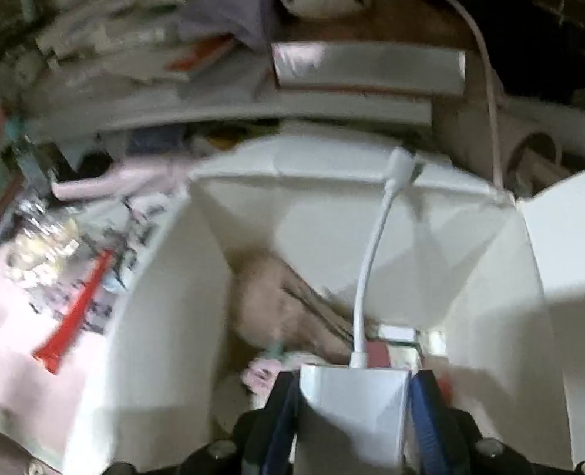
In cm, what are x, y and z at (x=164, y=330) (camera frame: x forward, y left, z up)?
(14.2, 5.5, -3.7)

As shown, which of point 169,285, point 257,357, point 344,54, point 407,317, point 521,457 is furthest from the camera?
point 344,54

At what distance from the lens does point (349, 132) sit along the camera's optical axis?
27.9 cm

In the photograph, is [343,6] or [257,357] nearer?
[257,357]

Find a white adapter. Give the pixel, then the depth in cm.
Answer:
[351, 427], 10.8 cm

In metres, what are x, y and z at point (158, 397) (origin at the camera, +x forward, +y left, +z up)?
(0.130, 0.058, -0.062)

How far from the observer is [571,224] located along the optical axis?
103 mm

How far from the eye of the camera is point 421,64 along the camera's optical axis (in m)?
0.24

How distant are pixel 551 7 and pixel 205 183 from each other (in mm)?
589

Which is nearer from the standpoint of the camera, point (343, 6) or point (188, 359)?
point (188, 359)

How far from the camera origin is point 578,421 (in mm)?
74

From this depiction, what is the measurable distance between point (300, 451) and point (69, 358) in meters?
0.25

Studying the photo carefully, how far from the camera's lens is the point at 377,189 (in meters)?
0.15

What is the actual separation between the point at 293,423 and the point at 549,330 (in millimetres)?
94

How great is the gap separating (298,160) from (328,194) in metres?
0.02

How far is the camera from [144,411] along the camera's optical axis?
122mm

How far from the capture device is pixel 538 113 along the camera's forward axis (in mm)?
271

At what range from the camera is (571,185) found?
0.353 ft
